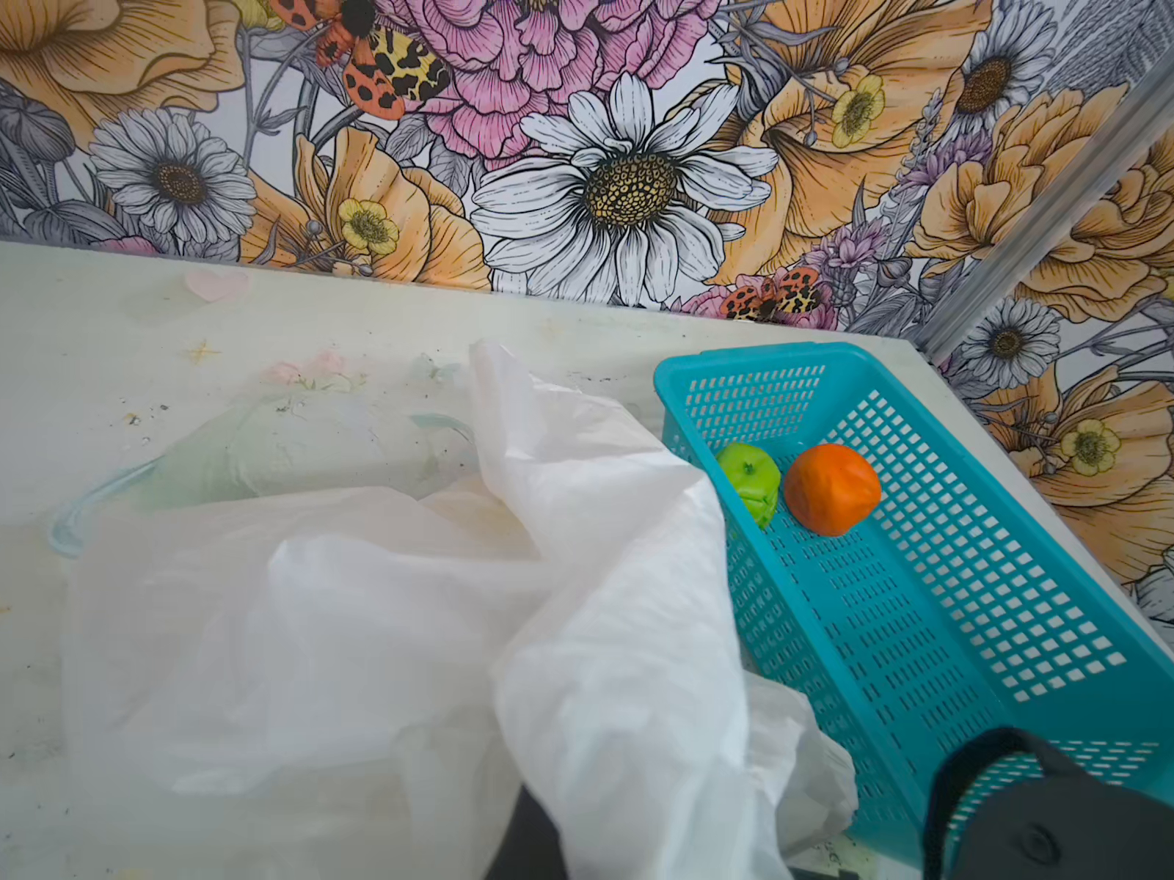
- What gripper opening do I need for the orange?
- Around 7.7 cm across.
